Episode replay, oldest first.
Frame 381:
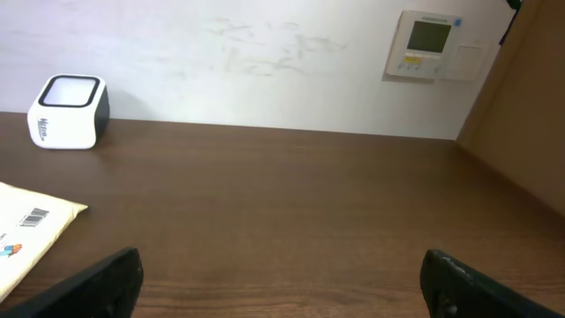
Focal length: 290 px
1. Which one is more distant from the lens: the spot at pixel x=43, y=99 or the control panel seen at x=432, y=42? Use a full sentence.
Of the spot at pixel x=43, y=99 and the control panel seen at x=432, y=42, the one sitting further away is the control panel seen at x=432, y=42.
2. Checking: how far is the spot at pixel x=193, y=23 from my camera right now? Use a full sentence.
By my estimate, the spot at pixel x=193, y=23 is 51.6 cm from the camera.
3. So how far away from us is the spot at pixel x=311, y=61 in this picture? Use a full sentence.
By my estimate, the spot at pixel x=311, y=61 is 57.5 cm from the camera.
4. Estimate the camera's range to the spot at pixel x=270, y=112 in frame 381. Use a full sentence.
The camera sees the spot at pixel x=270, y=112 in frame 381 at a depth of 62.2 cm.
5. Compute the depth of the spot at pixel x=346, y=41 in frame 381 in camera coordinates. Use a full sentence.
The camera is separated from the spot at pixel x=346, y=41 in frame 381 by 56.2 cm.
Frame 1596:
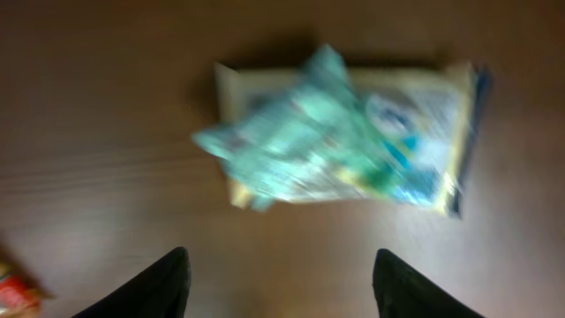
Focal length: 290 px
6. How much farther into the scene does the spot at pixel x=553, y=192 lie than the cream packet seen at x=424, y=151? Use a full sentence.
The additional distance from the camera to the spot at pixel x=553, y=192, beyond the cream packet seen at x=424, y=151, is 4.6 cm.
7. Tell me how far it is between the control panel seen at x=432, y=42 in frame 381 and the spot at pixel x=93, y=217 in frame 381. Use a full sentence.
The control panel seen at x=432, y=42 in frame 381 and the spot at pixel x=93, y=217 in frame 381 are 65.7 cm apart.
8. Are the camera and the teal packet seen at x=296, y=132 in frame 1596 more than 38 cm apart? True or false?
false
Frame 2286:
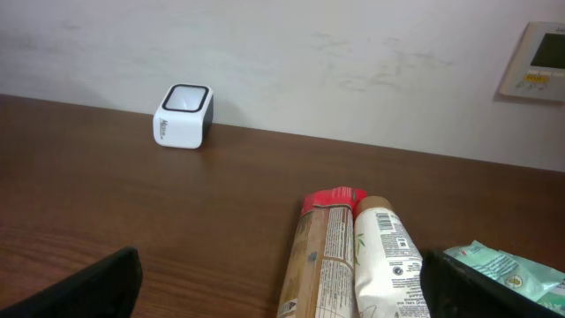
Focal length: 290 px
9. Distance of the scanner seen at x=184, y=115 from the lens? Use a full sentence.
The scanner seen at x=184, y=115 has a depth from the camera of 51.8 cm.
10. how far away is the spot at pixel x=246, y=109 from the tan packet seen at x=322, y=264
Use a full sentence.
As the crow flies, the tan packet seen at x=322, y=264 to the spot at pixel x=246, y=109 is 44.2 cm.
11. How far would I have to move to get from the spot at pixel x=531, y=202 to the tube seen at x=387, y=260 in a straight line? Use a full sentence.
The segment joining the spot at pixel x=531, y=202 and the tube seen at x=387, y=260 has a length of 40.8 cm.
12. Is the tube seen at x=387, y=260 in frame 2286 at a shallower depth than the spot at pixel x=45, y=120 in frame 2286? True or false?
true
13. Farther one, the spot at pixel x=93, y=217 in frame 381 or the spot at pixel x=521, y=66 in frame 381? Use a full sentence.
Looking at the spot at pixel x=93, y=217 in frame 381 and the spot at pixel x=521, y=66 in frame 381, the one further back is the spot at pixel x=521, y=66 in frame 381.
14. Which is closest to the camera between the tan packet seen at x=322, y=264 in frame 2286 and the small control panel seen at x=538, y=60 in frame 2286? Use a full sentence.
Of the tan packet seen at x=322, y=264 in frame 2286 and the small control panel seen at x=538, y=60 in frame 2286, the shallower in depth is the tan packet.
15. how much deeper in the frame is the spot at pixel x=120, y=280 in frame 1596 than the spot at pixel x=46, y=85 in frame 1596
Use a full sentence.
With the spot at pixel x=46, y=85 in frame 1596 set to zero depth, the spot at pixel x=120, y=280 in frame 1596 sits at 9.7 cm.
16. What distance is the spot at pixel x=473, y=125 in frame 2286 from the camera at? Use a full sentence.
The camera is separated from the spot at pixel x=473, y=125 in frame 2286 by 56.9 cm.
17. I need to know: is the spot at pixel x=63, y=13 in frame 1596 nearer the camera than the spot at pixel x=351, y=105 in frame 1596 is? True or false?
false
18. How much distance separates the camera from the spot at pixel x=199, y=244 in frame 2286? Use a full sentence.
Relative to the camera, the spot at pixel x=199, y=244 in frame 2286 sits at a depth of 33.4 cm.
